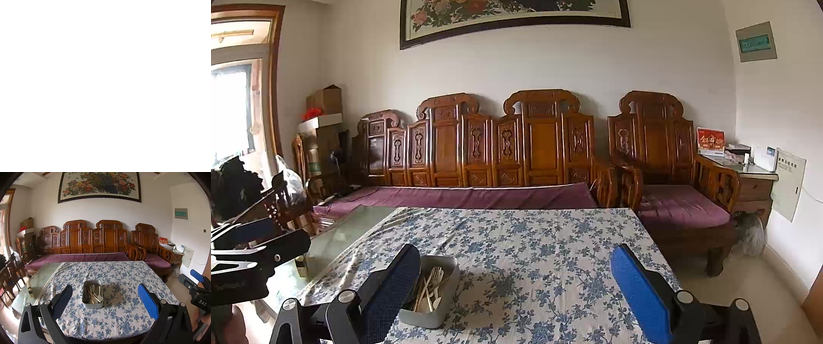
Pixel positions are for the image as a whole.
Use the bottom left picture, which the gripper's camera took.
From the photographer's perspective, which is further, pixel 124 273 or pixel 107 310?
pixel 124 273

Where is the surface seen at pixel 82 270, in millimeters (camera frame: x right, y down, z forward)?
(-237, 84, 796)

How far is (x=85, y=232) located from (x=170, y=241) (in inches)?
85.79

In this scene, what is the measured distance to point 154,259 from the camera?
1263mm

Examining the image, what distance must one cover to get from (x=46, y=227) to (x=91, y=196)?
3.943 ft

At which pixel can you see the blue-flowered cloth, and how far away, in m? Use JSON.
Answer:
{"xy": [118, 311], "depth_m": 0.404}

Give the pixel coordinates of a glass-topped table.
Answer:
(39, 277)

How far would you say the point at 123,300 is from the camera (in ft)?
1.560

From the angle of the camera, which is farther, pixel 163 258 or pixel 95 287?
pixel 163 258

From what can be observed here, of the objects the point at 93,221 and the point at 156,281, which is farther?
the point at 93,221

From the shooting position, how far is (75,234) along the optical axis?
1478 millimetres

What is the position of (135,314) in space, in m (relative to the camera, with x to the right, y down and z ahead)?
(0.169, 0.298, 0.374)

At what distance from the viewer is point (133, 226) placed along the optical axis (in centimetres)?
152.4

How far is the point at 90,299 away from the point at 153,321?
407 millimetres

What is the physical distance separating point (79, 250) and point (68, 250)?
25.3 cm

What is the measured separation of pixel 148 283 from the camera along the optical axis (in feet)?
1.999

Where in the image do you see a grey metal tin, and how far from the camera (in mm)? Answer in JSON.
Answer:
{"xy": [92, 295], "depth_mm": 489}

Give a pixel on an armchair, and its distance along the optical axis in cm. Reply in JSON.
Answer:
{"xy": [151, 256], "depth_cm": 140.8}

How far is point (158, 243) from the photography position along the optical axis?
159.2cm

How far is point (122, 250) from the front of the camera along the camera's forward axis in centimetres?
159.6

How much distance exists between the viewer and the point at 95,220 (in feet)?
4.791
